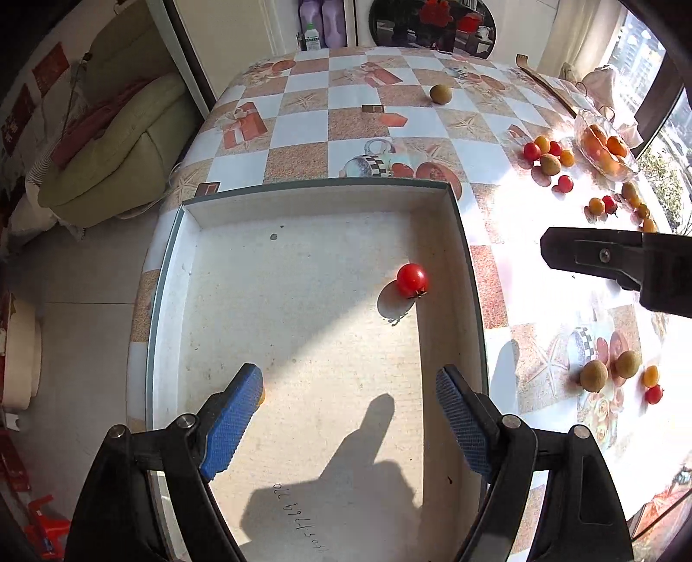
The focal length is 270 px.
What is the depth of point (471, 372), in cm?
14.4
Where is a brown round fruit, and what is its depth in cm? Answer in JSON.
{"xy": [551, 166], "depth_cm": 19.8}
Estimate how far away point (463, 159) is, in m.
0.221
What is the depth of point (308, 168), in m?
0.227
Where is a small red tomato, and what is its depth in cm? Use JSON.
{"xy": [411, 278], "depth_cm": 16.2}
